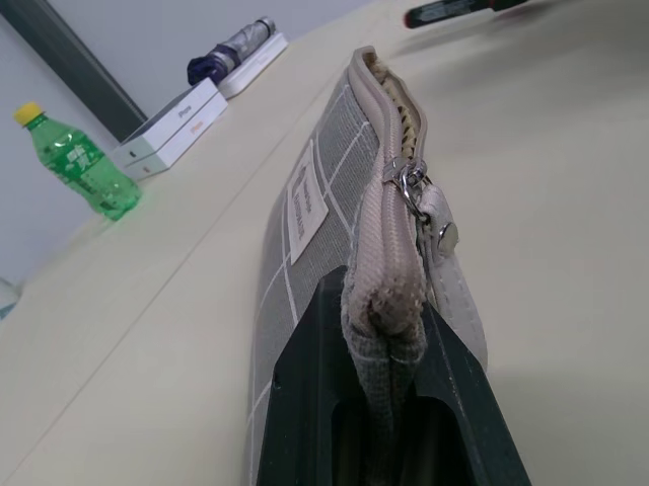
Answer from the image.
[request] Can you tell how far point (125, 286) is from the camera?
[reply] 33.2 cm
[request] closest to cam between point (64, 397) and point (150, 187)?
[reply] point (64, 397)
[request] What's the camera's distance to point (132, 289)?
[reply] 32.1 cm
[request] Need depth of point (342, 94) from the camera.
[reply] 14.5 cm
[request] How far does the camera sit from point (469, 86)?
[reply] 26.0 cm
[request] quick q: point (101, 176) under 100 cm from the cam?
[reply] yes
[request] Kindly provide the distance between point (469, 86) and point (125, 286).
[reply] 30.3 cm
